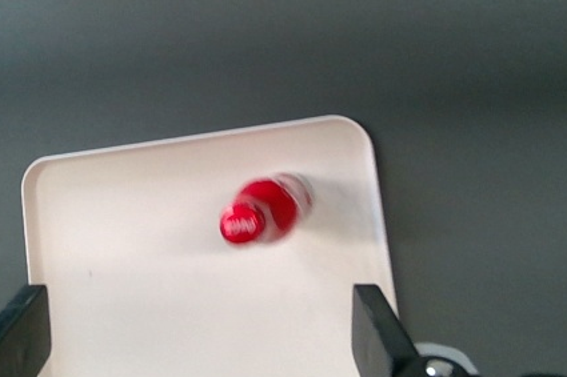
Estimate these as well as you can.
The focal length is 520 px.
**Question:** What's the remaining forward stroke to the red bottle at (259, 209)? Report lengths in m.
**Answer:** 0.190 metres

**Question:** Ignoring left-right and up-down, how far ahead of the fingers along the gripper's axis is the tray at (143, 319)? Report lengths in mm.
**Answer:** 343 millimetres

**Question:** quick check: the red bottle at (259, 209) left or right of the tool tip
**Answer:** right

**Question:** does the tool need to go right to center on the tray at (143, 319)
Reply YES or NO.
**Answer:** NO

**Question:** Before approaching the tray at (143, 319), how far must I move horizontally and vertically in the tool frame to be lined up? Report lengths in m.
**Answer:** left by 0.077 metres / down by 0.197 metres

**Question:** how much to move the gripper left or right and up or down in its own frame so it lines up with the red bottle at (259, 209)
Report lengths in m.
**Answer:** right by 0.030 metres / down by 0.033 metres

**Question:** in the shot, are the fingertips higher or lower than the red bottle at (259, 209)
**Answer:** lower

